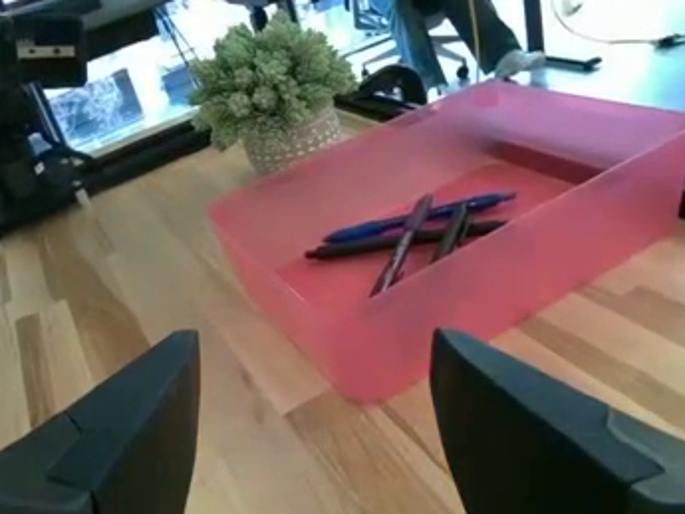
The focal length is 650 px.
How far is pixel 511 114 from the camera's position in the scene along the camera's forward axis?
518 mm

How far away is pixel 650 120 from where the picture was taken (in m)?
0.412

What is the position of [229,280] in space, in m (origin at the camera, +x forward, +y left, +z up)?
(0.478, 0.086, -0.018)

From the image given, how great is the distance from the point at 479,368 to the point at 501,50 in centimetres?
347.7

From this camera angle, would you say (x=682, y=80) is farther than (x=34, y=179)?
Yes

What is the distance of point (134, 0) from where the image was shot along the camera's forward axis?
3.542 feet

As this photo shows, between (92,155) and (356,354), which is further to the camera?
(92,155)

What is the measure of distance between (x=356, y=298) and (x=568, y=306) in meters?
0.126

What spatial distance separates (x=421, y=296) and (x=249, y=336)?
137 millimetres

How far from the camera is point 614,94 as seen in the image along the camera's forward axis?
278.4cm

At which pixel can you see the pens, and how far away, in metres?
(419, 231), 0.458 metres

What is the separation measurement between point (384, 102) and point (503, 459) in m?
0.650

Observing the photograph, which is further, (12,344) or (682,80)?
(682,80)

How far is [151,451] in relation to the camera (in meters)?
0.073

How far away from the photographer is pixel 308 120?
0.571m

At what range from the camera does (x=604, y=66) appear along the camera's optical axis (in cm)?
309.9

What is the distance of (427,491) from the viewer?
11.42 inches

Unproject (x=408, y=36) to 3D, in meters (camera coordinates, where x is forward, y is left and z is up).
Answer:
(3.218, -0.313, 1.087)
